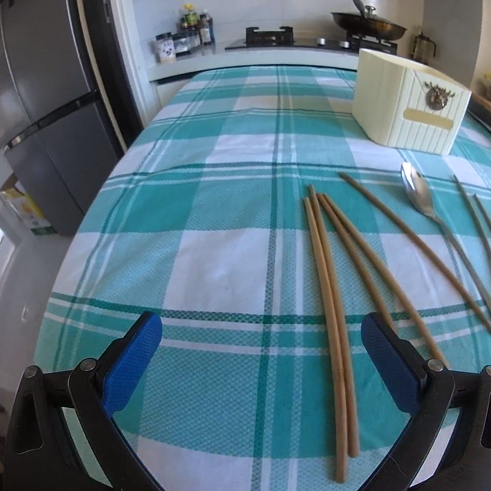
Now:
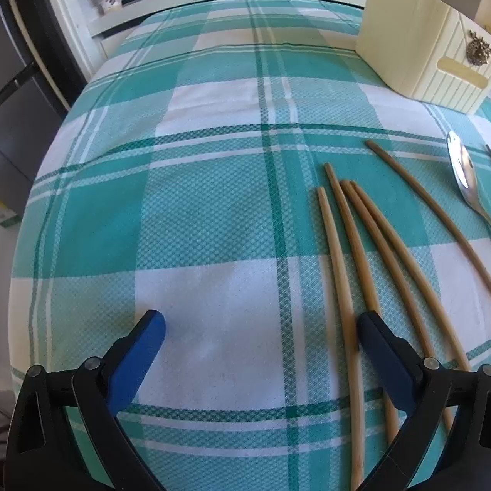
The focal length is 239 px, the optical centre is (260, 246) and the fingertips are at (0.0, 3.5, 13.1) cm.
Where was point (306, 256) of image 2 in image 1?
[288, 229]
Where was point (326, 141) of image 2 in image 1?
[312, 173]
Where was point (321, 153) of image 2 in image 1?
[307, 179]
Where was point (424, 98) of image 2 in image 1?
[397, 145]
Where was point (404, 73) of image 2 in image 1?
[379, 126]
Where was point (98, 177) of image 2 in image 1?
[163, 181]
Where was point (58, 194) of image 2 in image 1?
[131, 187]
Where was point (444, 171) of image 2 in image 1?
[402, 191]
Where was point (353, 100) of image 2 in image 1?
[338, 148]
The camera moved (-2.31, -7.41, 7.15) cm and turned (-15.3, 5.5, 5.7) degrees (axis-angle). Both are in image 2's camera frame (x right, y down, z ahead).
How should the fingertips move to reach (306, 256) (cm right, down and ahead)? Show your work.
Same point in image 1: (288, 229)
Lens distortion: small
Corrected for the turn = (288, 229) rotated by (15.3, -5.5, -5.7) degrees = (261, 161)
Disparity in y = 161 - 256 = -95 px
Pixels from centre = 161 - 246 = -85 px
Depth = (focal length · move down - pixels from centre · move ahead) / disparity = (239 · (-7.41) - (-85) · 7.15) / (-95) = (-1770.99 - (-607.75)) / (-95) = -1163.24 / (-95) = 12.2 cm
Right of the camera = (x - centre x) · depth / focal length = (306 - 260) · 12.2 / 239 = 2.3 cm
Down from the camera = (y - centre y) · depth / focal length = (256 - 246) · 12.2 / 239 = 0.5 cm
From the fingertips = (right, down, depth) - fingertips = (2.3, 0.5, 12.2) - (0.0, 3.5, 13.1) = (2.3, -3.0, -0.9) cm
Between the fingers? no
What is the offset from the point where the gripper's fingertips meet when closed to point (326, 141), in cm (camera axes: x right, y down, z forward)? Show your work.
Same point in image 1: (312, 173)
Lens distortion: too large to triangulate
Depth by eye ≈ 15.0 cm
Right of the camera ≈ 4.6 cm
Down from the camera ≈ -7.3 cm
From the fingertips = (right, down, depth) - fingertips = (4.6, -7.3, 15.0) - (0.0, 3.5, 13.1) = (4.6, -10.8, 1.9) cm
Between the fingers? no
